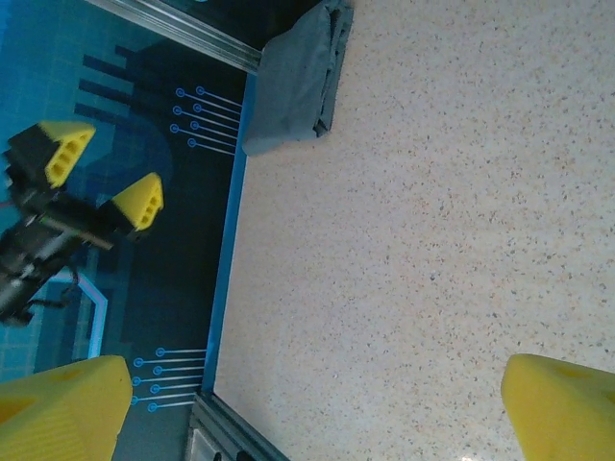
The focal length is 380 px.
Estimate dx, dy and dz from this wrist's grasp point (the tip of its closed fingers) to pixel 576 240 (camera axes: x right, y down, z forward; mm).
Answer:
(206, -30, 196)

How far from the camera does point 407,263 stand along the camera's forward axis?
412mm

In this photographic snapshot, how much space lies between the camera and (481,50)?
0.377 m

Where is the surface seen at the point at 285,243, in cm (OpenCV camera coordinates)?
(-3.7, 1.5, 60.3)

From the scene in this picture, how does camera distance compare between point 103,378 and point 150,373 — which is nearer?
point 103,378

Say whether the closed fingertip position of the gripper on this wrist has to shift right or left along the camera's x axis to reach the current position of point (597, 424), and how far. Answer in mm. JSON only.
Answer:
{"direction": "right", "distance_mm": 48}

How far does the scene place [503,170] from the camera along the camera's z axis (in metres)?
0.343

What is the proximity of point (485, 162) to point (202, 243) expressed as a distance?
1.956 ft

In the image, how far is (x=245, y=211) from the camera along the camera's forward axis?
727 millimetres

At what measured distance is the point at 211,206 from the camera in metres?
0.803

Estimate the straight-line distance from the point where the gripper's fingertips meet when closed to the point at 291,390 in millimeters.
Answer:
486

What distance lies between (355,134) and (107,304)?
54.1 cm

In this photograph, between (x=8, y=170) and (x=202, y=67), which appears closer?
(x=8, y=170)

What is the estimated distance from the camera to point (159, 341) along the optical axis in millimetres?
750

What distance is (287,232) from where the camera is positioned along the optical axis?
0.602 m

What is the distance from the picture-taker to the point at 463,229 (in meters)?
0.365

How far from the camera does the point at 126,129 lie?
2.281 feet

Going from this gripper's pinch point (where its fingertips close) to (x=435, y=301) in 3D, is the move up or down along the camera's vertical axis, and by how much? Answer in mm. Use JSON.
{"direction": "down", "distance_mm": 33}

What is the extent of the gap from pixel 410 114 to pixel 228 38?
50.9 centimetres

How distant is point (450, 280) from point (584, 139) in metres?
0.162

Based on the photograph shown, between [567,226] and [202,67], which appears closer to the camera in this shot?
[567,226]

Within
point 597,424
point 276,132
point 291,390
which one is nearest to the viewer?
point 597,424

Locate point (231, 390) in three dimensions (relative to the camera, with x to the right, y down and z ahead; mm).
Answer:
(-141, 282, 677)

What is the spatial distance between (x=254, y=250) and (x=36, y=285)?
1.181ft

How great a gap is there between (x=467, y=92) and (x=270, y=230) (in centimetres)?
37.5

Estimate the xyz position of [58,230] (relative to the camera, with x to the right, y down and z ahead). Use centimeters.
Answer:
(-23.4, -0.3, 34.8)

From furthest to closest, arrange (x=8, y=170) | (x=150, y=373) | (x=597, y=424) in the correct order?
(x=150, y=373) > (x=8, y=170) > (x=597, y=424)
